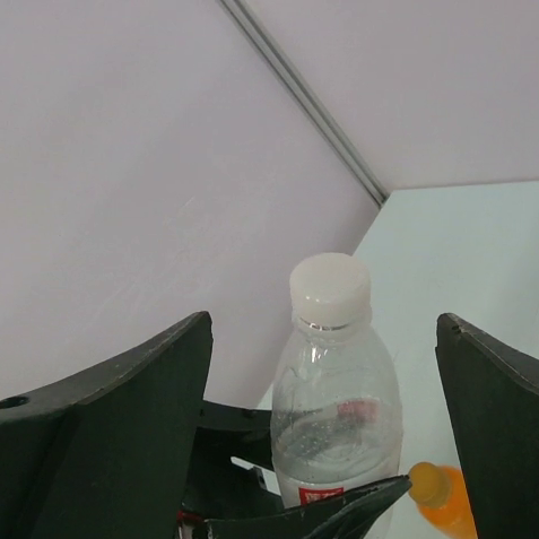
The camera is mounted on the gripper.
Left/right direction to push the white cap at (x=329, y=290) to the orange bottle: right.
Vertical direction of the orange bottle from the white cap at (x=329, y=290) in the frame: down
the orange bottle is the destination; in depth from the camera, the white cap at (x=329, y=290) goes farther
